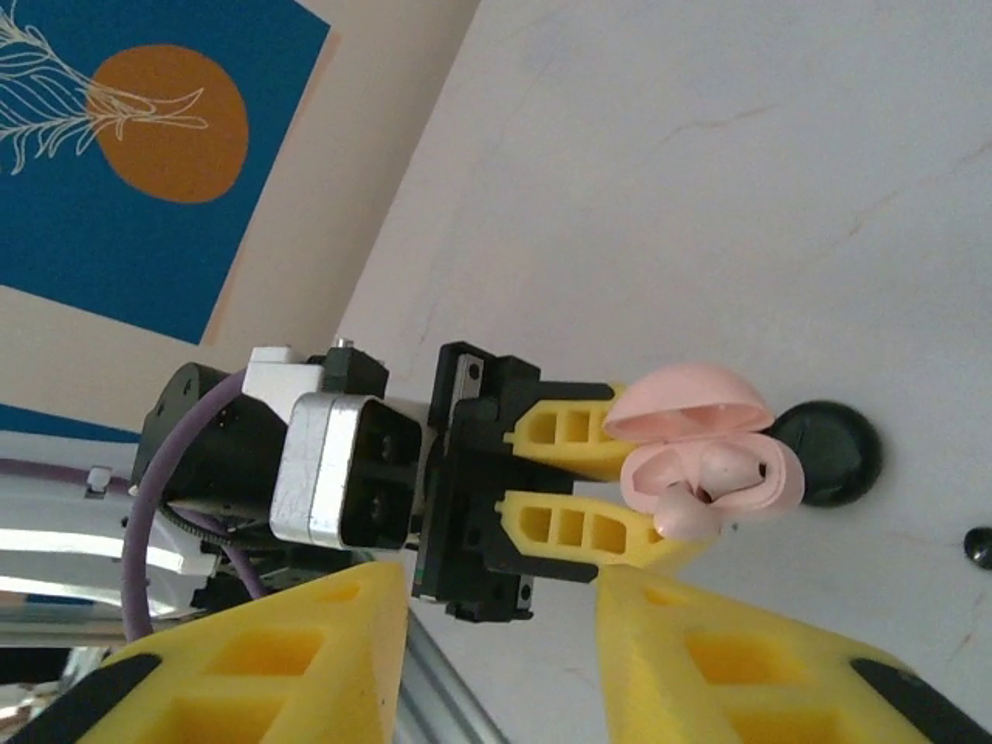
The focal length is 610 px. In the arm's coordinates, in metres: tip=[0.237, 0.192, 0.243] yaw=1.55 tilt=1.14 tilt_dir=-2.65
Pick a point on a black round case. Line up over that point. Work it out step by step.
Black round case: pixel (830, 450)
Spot straight below the gripper: (927, 640)
Offset right in the picture ≈ -0.013 m
Offset up in the picture ≈ 0.076 m
Picture right, in the arm's axes = (cos(yaw), sin(yaw)) = (cos(1.55), sin(1.55)) = (0.021, 1.000)
Picture up, in the arm's axes = (-sin(yaw), cos(yaw)) = (-1.000, 0.021)
Move = offset right × picture right + offset up × picture up = -0.013 × (0.021, 1.000) + 0.076 × (-1.000, 0.021) = (-0.076, -0.011) m
Goal = tip + move = (0.237, 0.192) + (-0.076, -0.011) = (0.161, 0.181) m
Distance to move = √((-0.076)² + (-0.011)²) = 0.077 m
Lined up already (within 0.02 m)? 0.077 ≥ 0.02, so no
